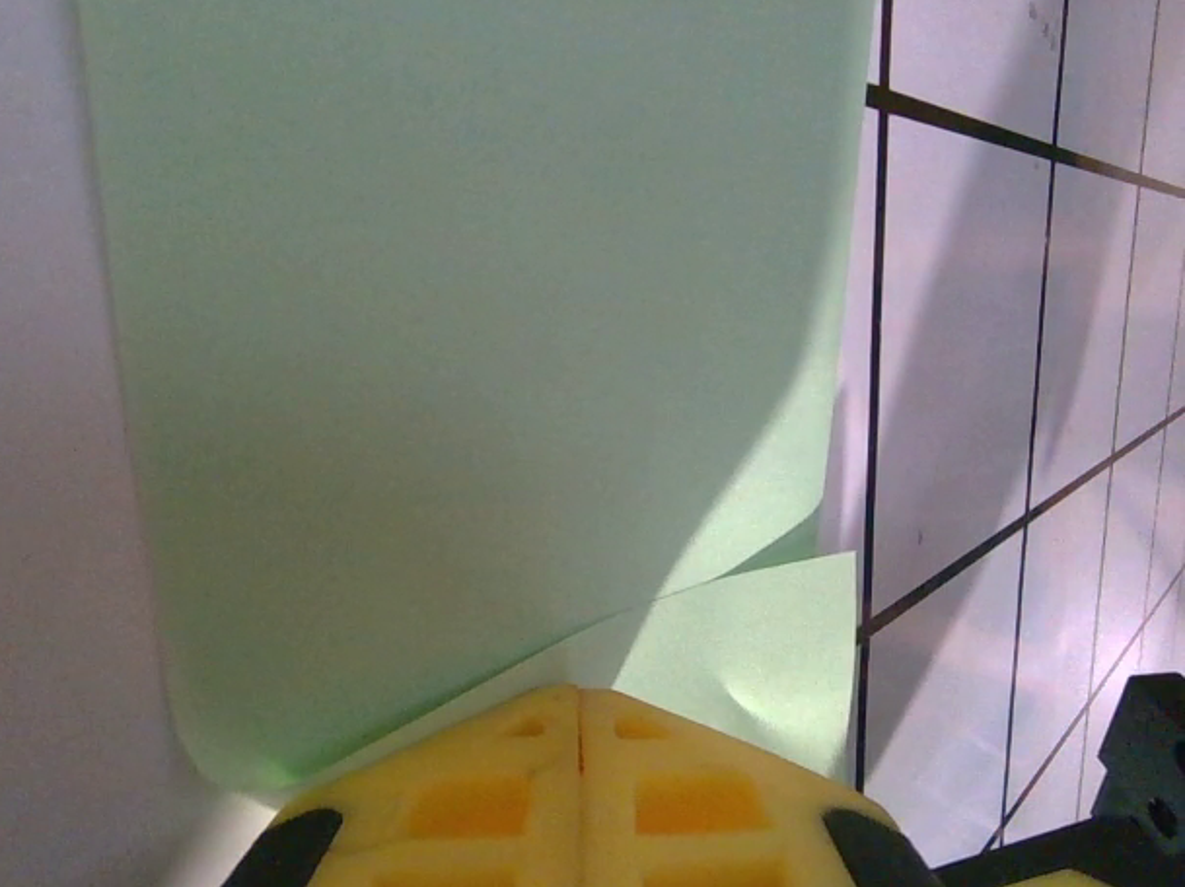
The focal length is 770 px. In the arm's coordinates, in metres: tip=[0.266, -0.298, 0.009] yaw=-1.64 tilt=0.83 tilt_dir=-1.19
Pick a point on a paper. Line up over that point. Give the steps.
Paper: pixel (477, 257)
Spot straight below the gripper: (556, 721)
Offset right in the picture ≈ -0.012 m
Offset up in the picture ≈ 0.054 m
Picture right, in the arm's axes = (cos(yaw), sin(yaw)) = (cos(-1.64), sin(-1.64)) = (-0.069, -0.998)
Picture up, in the arm's axes = (-sin(yaw), cos(yaw)) = (0.998, -0.069)
Move = offset right * picture right + offset up * picture up = -0.012 * (-0.069, -0.998) + 0.054 * (0.998, -0.069) = (0.055, 0.008) m
Goal = tip + move = (0.266, -0.298) + (0.055, 0.008) = (0.321, -0.290) m
Distance to move = sqrt(0.055^2 + 0.008^2) = 0.056 m
Lined up to begin with (within 0.02 m)? 0.056 >= 0.02, so no
